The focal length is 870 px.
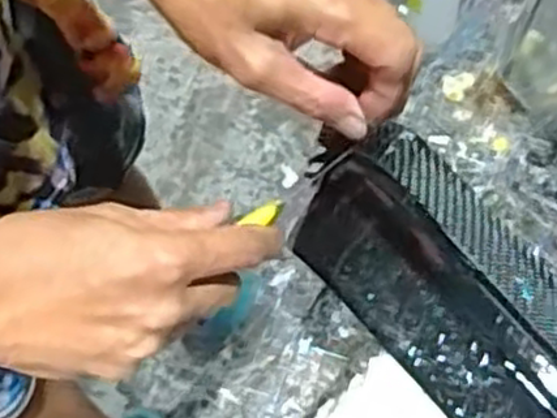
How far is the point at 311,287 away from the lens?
572 millimetres

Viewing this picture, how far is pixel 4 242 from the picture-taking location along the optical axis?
37.4cm

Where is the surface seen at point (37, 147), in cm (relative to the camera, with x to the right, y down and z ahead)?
(-16.2, -4.0, 62.4)

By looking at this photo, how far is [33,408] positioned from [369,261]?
59.9 centimetres

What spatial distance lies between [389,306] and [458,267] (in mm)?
63

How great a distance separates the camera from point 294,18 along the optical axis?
0.362 m

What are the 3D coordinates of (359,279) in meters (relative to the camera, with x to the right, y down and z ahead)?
(0.042, 0.036, 0.448)

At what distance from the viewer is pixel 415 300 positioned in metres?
0.437

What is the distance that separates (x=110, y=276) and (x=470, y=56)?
1.166 ft

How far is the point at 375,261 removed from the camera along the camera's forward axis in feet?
1.465

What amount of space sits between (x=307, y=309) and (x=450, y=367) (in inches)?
5.94

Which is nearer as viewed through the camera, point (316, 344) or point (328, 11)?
point (328, 11)

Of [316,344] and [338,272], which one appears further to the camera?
[316,344]

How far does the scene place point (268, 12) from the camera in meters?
0.364

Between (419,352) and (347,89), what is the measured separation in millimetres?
136

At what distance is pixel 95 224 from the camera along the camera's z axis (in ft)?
1.254

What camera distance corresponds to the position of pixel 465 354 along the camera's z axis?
0.425m

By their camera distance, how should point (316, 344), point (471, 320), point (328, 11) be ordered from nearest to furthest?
point (328, 11)
point (471, 320)
point (316, 344)

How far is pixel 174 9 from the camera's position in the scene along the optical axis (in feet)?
1.247

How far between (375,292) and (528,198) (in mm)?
199

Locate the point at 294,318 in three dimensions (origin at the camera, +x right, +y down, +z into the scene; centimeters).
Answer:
(1.0, 7.0, 56.1)

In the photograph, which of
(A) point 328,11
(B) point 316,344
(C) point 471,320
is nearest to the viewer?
(A) point 328,11

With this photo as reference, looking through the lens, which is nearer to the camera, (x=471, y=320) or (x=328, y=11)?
(x=328, y=11)
